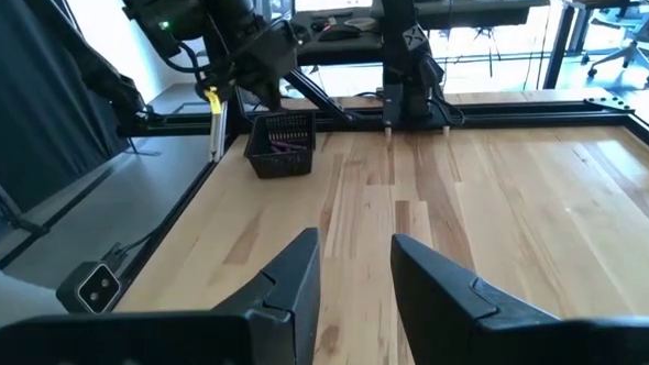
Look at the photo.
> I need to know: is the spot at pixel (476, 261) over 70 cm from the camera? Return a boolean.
False
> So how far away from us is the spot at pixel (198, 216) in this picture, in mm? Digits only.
527
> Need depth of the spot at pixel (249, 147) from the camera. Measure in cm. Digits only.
57.8
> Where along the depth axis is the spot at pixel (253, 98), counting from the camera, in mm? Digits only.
732
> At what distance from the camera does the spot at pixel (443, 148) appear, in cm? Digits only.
61.9
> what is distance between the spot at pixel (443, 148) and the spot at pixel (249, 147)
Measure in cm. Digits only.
33.2
